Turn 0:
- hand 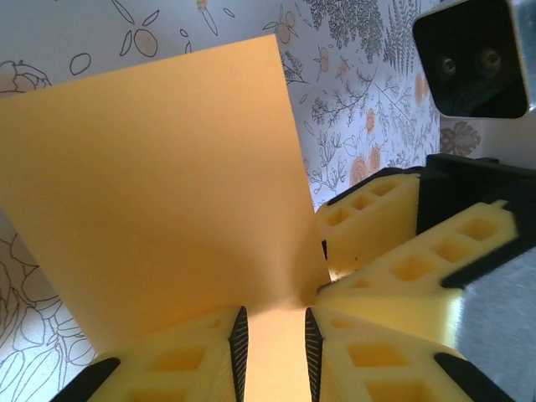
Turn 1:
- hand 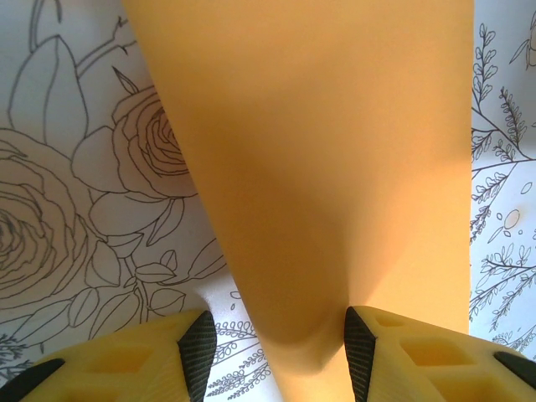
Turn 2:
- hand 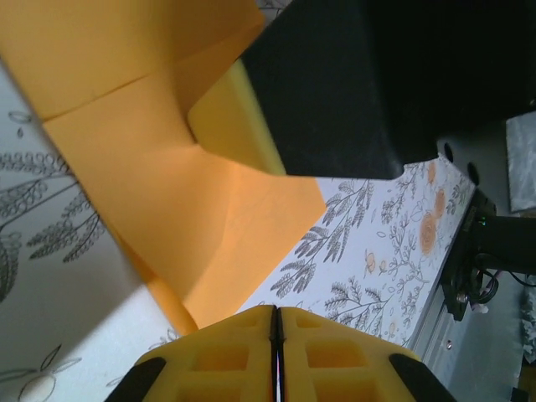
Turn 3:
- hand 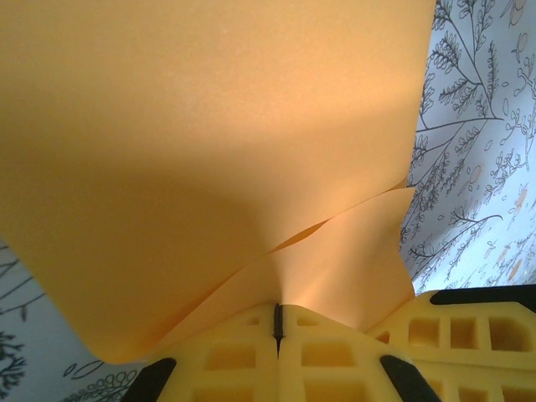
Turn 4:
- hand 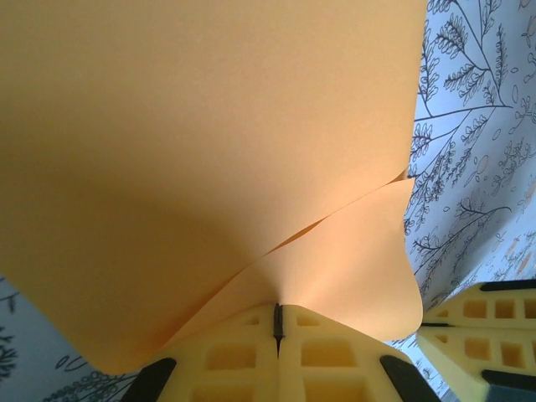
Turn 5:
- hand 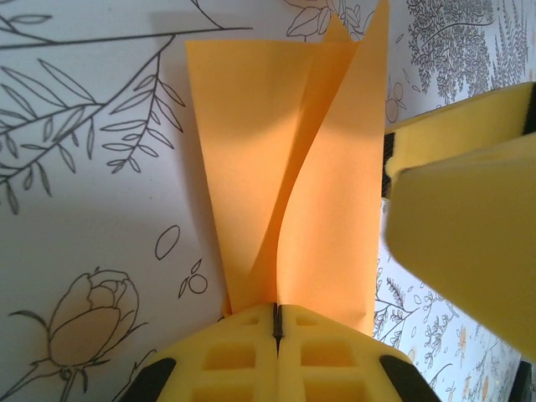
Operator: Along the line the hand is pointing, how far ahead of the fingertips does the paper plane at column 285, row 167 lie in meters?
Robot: 0.016
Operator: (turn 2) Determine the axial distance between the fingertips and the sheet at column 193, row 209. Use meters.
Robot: 0.038
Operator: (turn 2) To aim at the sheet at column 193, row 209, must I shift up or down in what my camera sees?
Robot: up
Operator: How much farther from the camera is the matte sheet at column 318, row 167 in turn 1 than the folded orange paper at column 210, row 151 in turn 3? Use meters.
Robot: 0.020
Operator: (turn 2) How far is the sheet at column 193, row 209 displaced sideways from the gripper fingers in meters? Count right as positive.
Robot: -0.031
